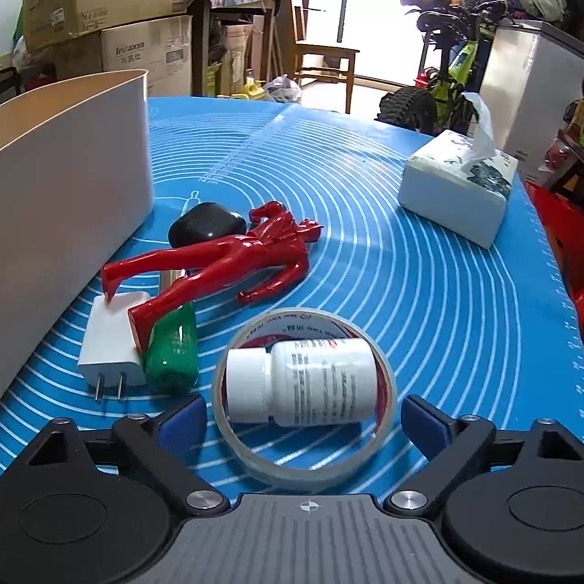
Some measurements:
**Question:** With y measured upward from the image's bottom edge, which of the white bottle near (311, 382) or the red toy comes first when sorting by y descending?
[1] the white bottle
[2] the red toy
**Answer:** [2] the red toy

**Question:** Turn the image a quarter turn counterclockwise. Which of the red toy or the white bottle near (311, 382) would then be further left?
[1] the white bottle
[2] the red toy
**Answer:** [2] the red toy

